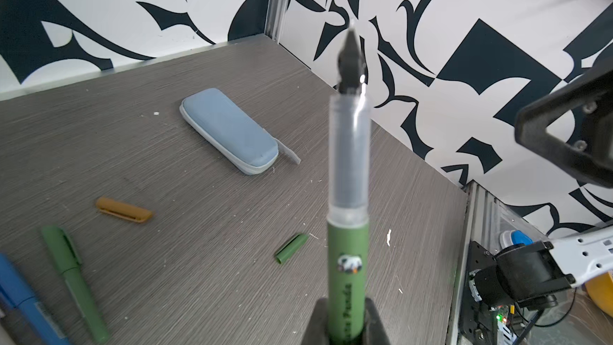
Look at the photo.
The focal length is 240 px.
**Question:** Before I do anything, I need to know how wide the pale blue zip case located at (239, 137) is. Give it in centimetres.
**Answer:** I'd estimate 7.7 centimetres.

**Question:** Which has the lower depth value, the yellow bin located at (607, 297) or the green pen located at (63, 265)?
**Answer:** It's the green pen.

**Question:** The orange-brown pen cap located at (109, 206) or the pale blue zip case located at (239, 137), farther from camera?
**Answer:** The pale blue zip case, it's more distant.

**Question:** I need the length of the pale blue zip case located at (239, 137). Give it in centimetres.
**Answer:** Roughly 17.7 centimetres.

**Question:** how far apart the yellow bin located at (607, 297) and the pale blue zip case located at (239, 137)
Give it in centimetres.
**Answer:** Around 88.2 centimetres.

